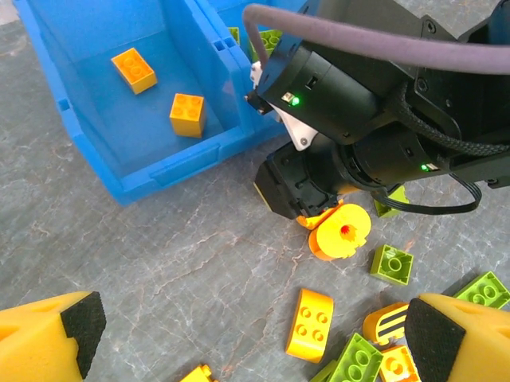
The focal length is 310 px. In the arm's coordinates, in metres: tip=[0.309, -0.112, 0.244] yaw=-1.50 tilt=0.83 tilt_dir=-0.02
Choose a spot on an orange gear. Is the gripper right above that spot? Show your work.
Orange gear: at (343, 231)
Where the gripper would land: (235, 313)
Gap right in the image ≈ 0.107 m
Gap up in the image ≈ 0.078 m
Image right, in the arm's axes = (cos(yaw), sin(yaw)) = (cos(-1.50), sin(-1.50)) = (0.071, -0.997)
Image up, in the arm's axes = (-sin(yaw), cos(yaw)) = (0.997, 0.071)
Move = gap right × image right + gap up × image up = 0.107 × (0.071, -0.997) + 0.078 × (0.997, 0.071) = (0.085, -0.101) m
New position = tip + move = (0.309, -0.112) + (0.085, -0.101) = (0.394, -0.213) m
Length of the move = √(0.085² + (-0.101)²) = 0.132 m
Lined up (within 0.02 m)? 0.132 ≥ 0.02, so no
